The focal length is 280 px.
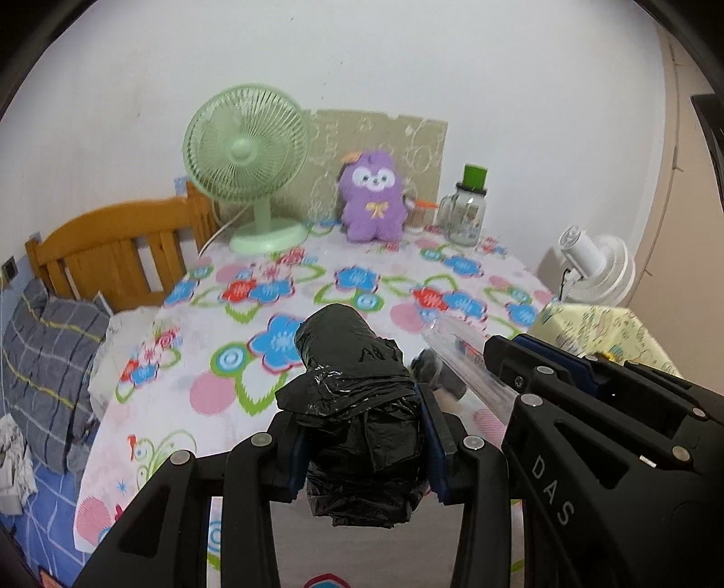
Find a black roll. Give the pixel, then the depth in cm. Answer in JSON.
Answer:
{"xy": [357, 407], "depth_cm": 8.9}

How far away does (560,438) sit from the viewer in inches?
1.90

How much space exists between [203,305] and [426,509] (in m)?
0.382

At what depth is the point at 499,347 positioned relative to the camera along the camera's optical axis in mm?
121

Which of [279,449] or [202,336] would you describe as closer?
[279,449]

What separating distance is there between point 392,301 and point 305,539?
0.322 meters

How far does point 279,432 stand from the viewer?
8.1 centimetres

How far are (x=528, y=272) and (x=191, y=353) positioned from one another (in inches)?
24.89

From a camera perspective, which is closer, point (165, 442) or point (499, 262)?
point (165, 442)

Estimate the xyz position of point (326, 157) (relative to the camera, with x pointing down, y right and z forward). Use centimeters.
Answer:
(-36.9, -8.8, 56.9)

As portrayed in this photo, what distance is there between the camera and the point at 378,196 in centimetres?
53.0

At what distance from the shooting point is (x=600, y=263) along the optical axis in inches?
23.70

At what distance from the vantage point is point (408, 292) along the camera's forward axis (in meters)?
0.424

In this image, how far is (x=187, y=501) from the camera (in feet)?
0.156

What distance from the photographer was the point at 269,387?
0.880ft

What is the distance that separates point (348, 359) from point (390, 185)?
1.730 feet

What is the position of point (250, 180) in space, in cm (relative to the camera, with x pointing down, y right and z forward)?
(-22.0, -18.4, 38.6)

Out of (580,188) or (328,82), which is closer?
(328,82)
